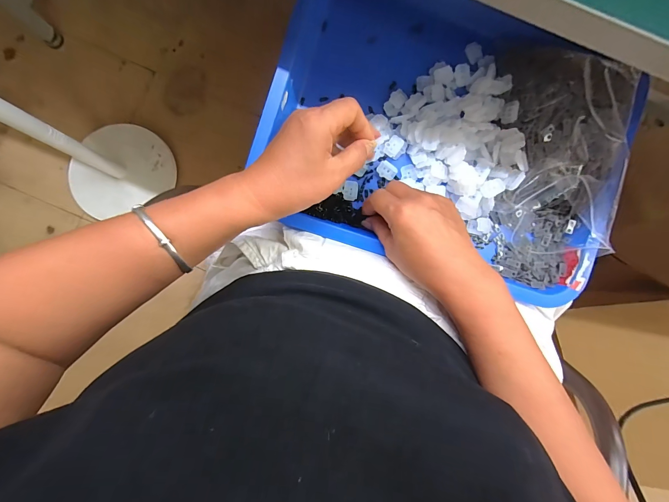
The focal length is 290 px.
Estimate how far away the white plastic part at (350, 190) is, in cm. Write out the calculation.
Edges: (350, 180), (350, 201)
Real size ≈ 2.4 cm
Apparent size = 201 - 180 = 21 px
Depth = focal length * real size / apparent size = 290 * 2.4 / 21 = 33.1 cm
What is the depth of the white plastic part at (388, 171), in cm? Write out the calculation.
Edges: (378, 165), (395, 176)
Real size ≈ 2.3 cm
Apparent size = sqrt((395 - 378)^2 + (176 - 165)^2) = 20 px
Depth = focal length * real size / apparent size = 290 * 2.3 / 20 = 33.4 cm
